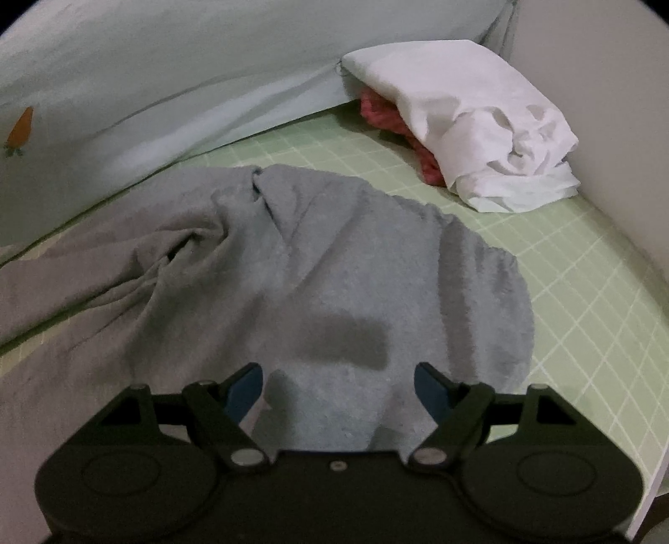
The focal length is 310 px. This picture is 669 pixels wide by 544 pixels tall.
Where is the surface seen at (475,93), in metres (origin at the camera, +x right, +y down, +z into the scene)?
(0.157, -0.228, 0.289)

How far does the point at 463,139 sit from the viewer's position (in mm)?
284

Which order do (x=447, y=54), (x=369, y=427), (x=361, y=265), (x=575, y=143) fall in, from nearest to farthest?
(x=369, y=427) → (x=361, y=265) → (x=575, y=143) → (x=447, y=54)

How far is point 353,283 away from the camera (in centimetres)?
22.2

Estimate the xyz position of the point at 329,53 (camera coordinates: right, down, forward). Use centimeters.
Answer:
(-1.6, -32.8, 34.6)

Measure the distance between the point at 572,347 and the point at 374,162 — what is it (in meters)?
0.302

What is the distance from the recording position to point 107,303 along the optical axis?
8.33 inches

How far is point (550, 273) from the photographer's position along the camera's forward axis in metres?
0.263

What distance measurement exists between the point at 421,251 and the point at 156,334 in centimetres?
20.9

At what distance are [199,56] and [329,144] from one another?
8.30 inches

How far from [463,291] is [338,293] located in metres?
0.090

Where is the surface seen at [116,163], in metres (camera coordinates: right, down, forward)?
(-0.275, -0.154, 0.288)

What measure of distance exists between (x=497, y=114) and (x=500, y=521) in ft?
1.146

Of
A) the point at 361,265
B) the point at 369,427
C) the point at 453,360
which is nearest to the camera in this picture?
the point at 369,427

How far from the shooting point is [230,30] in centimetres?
24.0

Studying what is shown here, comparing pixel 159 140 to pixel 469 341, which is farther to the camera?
pixel 159 140

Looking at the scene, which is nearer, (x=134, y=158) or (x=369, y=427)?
(x=369, y=427)

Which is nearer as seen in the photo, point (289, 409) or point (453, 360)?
point (289, 409)

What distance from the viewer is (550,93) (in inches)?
14.09

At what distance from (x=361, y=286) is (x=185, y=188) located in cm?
24.0

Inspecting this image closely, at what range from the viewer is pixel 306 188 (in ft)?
1.000

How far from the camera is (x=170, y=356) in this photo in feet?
0.581

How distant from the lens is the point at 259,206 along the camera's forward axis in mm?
288
